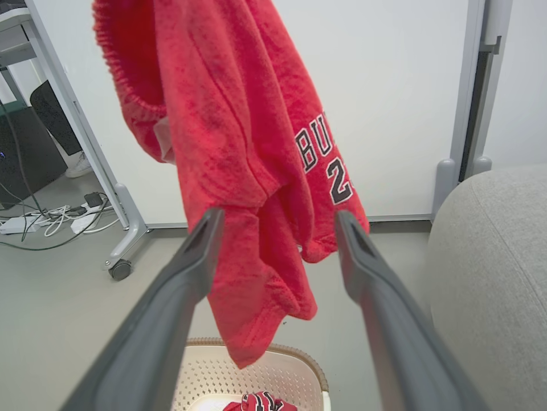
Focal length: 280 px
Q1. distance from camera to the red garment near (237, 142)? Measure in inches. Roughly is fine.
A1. I'd say 5 in.

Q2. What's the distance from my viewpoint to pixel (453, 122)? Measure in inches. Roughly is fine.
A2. Estimated at 24 in.

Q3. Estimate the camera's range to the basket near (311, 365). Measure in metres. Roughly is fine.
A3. Close to 0.40 m.

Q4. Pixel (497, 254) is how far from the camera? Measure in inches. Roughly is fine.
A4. Close to 12 in.

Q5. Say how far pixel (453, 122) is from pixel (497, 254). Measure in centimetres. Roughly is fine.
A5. I get 44 cm.

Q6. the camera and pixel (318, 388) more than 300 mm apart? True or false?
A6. True

